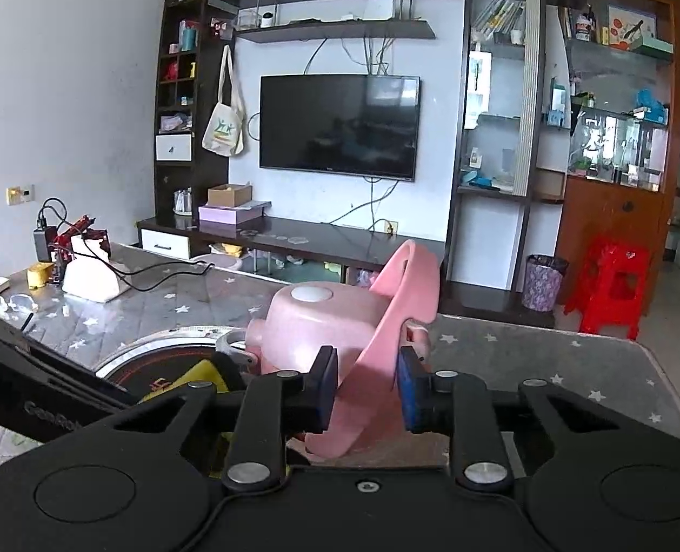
Which is the more faraway one, the spot at (518, 21) or the spot at (433, 217)?

spot at (433, 217)

What's the z-distance of the spot at (255, 6) from the camera, in feet? Round it.

7

What distance is the spot at (367, 139) from the camera at, in feet? Round it.

8

How far into the scene is the spot at (220, 155), counting from the camera, in feet? Round it.

9

What's the depth of the spot at (192, 157) in this frame, in feet? Round it.

8

Kindly provide the distance between the spot at (433, 217) and the spot at (518, 21). [feet] Round it.

4

Please determine how far apart the spot at (220, 155) and the spot at (595, 356) are. [feet] Round it.

9

